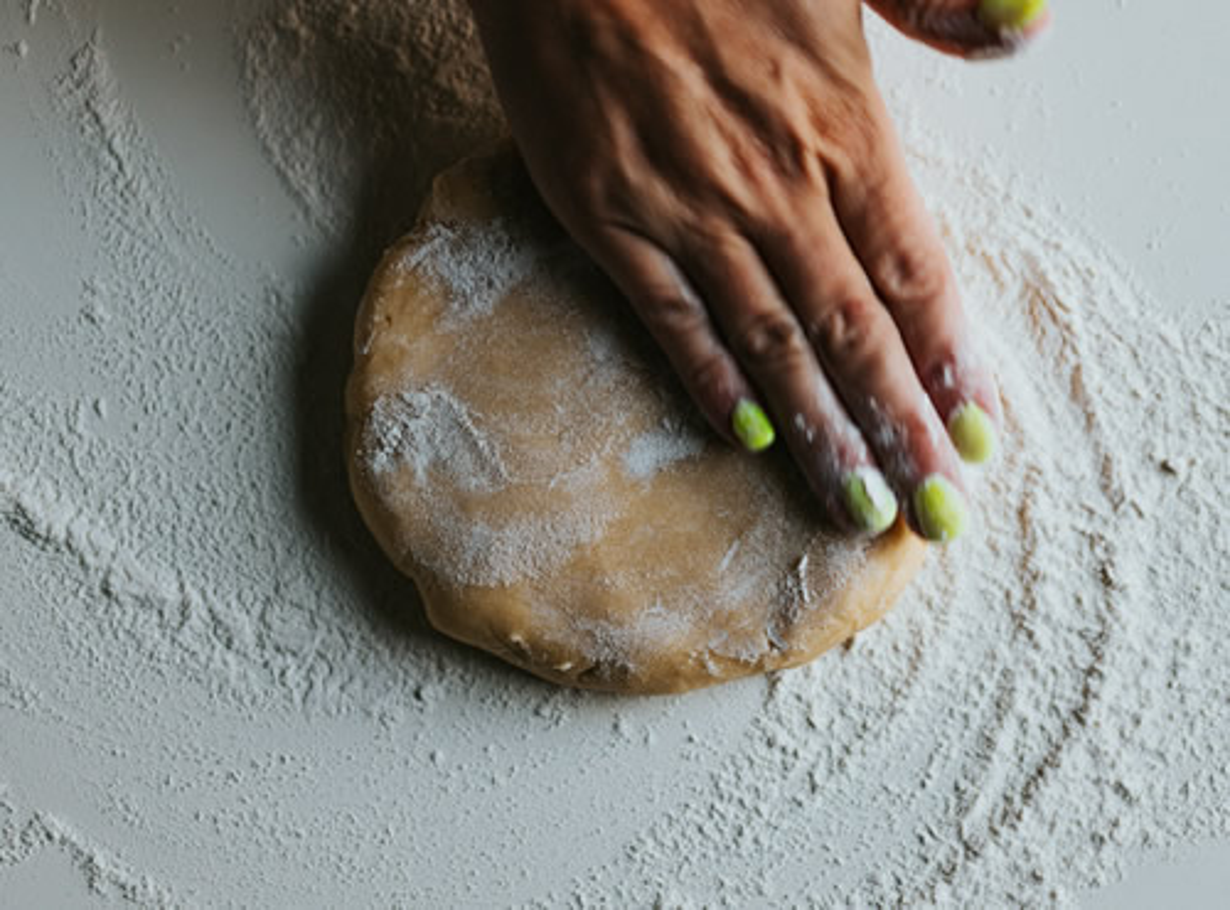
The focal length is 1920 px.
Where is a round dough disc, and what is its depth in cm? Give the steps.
Location: (579, 468)
Endpoints: (377, 276), (790, 665)
Size in the image = sqrt((790 - 377)^2 + (665 - 276)^2) = 567 px
Real size: about 15.5 cm
Depth = focal length * real size / size in the image = 1920 * 15.5 / 567 = 52.5 cm
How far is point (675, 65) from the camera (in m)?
0.51
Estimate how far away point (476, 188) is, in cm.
53.8
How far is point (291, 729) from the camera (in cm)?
55.4
